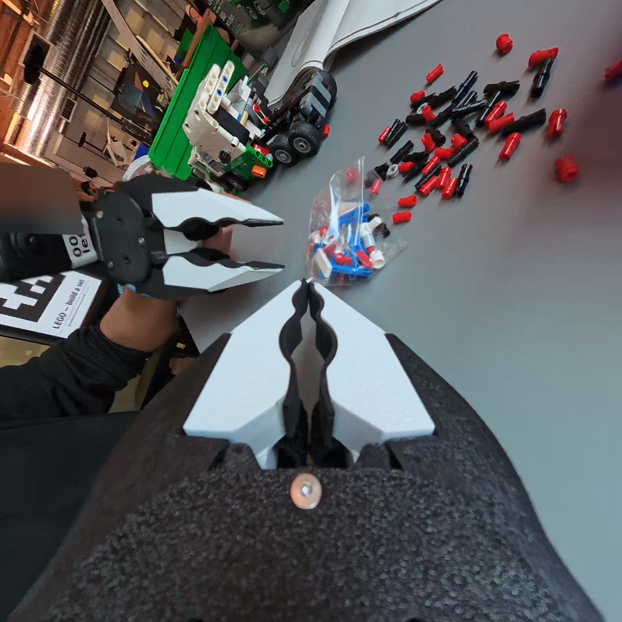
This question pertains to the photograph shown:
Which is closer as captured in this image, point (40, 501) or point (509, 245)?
point (509, 245)

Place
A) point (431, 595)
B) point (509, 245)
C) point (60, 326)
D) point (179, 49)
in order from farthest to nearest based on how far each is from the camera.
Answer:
point (179, 49), point (60, 326), point (509, 245), point (431, 595)

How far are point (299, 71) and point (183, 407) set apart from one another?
0.392 m

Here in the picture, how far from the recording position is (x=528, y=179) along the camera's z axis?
0.381 ft

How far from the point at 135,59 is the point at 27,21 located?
2.147m

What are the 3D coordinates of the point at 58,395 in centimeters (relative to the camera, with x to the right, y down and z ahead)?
(-34.7, 11.6, 35.9)

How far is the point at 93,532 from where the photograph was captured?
0.156 feet

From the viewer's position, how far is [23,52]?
181.09 inches

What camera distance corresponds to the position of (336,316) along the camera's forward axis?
104 mm

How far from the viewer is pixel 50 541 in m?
0.247

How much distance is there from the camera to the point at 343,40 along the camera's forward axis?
0.840 ft

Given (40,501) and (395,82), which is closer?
(395,82)

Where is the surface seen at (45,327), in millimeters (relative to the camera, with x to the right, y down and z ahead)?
(-551, 34, 543)

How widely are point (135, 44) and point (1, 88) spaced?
6.578 m

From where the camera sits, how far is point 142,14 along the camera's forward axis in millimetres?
4919

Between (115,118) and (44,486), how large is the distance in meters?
4.452

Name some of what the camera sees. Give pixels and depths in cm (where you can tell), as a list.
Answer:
- bag (346, 235): 15.9 cm
- green bin (188, 111)
- partly built truck (256, 134): 30.1 cm
- open instruction booklet (336, 33): 27.2 cm

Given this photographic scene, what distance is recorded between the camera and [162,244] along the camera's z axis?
0.730 ft
